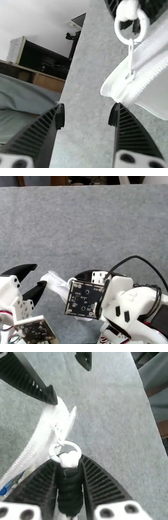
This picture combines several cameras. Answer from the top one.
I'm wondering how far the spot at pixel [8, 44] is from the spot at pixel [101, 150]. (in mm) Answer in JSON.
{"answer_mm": 1542}

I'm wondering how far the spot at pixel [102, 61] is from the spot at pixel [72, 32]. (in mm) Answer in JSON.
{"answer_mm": 1495}

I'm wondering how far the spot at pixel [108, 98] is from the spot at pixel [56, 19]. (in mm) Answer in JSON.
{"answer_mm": 1439}

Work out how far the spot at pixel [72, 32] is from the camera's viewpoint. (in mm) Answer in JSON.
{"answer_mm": 1823}

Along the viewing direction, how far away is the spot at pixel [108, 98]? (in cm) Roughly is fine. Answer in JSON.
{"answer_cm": 40}

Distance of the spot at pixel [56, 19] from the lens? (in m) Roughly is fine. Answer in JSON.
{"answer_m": 1.61}

